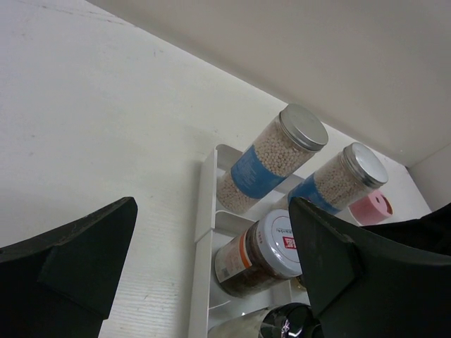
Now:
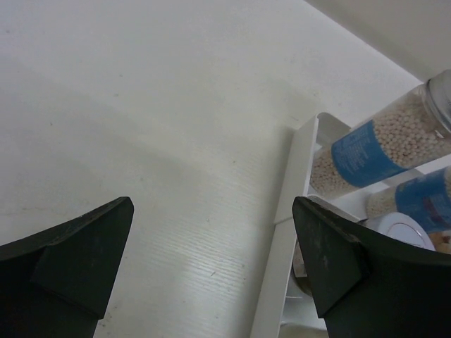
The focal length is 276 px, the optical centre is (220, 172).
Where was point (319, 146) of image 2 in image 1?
[223, 172]
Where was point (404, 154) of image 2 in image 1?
[278, 166]
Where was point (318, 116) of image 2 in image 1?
[216, 148]
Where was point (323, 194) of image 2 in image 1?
[233, 210]
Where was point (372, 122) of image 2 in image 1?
[253, 146]
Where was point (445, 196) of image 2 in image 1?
[316, 193]
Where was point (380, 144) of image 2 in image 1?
[261, 162]
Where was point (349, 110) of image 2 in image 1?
[246, 139]
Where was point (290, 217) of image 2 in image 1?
[205, 233]
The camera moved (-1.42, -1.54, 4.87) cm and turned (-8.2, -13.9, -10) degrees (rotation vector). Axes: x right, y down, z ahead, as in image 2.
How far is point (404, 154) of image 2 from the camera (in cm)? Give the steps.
Match in image 1: (278, 166)
Lens distortion: small
With the camera's turn undone = (278, 166) rotated by (8.2, 13.9, 10) degrees = (358, 141)
Disparity in x = 358 - 404 = -46 px
Pixels from centre = 358 - 220 = 138 px
Depth = (focal length × move right - pixels from centre × move ahead) / disparity = (276 × (-1.42) - 138 × 4.87) / (-46) = (-391.92 - 672.06) / (-46) = -1063.98 / (-46) = 23.1 cm
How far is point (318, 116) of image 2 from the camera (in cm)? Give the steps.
Match in image 1: (216, 148)
Lens distortion: small
With the camera's turn undone = (216, 148) rotated by (8.2, 13.9, 10) degrees = (293, 112)
Disparity in x = 293 - 318 = -25 px
Pixels from centre = 293 - 220 = 73 px
Depth = (focal length × move right - pixels from centre × move ahead) / disparity = (276 × (-1.42) - 73 × 4.87) / (-25) = (-391.92 - 355.51) / (-25) = -747.43 / (-25) = 29.9 cm
